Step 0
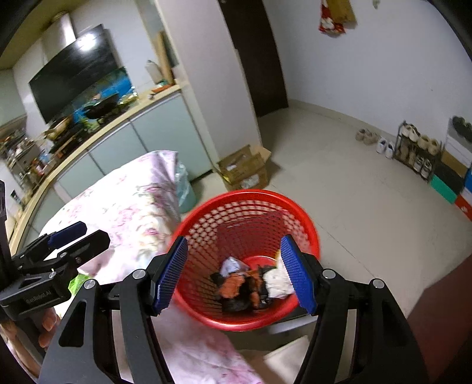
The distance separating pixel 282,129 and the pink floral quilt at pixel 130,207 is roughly 171.1 centimeters.
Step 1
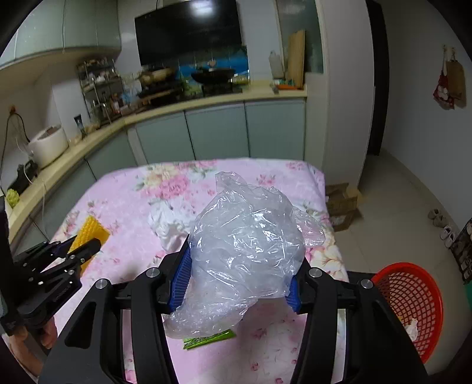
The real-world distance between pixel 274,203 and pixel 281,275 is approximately 4.5 centimeters.
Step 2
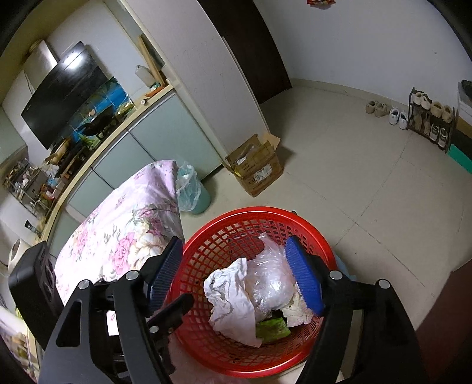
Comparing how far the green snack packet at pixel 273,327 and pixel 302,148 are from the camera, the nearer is the green snack packet at pixel 273,327.
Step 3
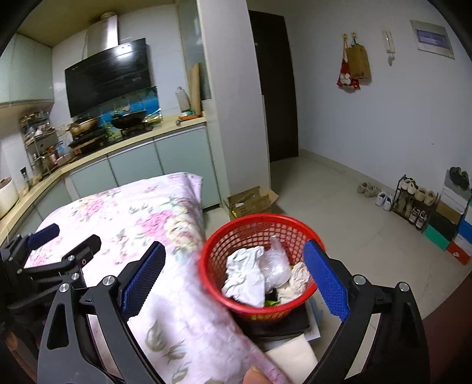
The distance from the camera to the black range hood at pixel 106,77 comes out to 103.6 centimeters.
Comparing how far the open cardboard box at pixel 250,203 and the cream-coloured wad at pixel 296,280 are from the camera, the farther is the open cardboard box.
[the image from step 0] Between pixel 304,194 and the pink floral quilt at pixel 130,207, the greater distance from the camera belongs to pixel 304,194.
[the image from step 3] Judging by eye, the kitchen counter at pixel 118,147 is 102.9 centimeters from the camera.
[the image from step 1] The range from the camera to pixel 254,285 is 8.1 centimeters.
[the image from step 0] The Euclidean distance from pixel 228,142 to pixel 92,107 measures 98.1 centimeters.
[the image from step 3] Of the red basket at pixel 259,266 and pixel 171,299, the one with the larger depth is the red basket at pixel 259,266.
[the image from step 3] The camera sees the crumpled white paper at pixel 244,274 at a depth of 29.2 centimeters.
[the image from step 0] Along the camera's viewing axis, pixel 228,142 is 109.0 centimeters out.
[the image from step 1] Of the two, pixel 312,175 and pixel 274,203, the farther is pixel 312,175.
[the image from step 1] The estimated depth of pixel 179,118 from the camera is 100.9 centimeters.
